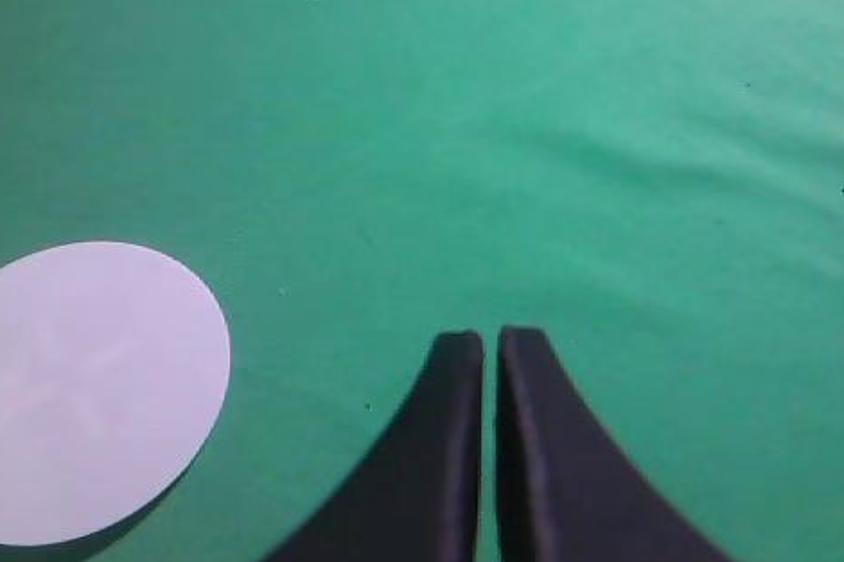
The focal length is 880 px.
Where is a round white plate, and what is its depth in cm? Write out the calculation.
Position in the image: (65, 392)
Edges: (66, 246), (66, 539)
Size in pixels = 539 − 246 = 293 px
Real size ≈ 11.5 cm
Distance from the camera = focal length × real size / size in pixels = 880 × 11.5 / 293 = 34.5 cm
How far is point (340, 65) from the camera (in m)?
0.424
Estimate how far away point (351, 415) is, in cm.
32.7
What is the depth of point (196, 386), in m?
0.335
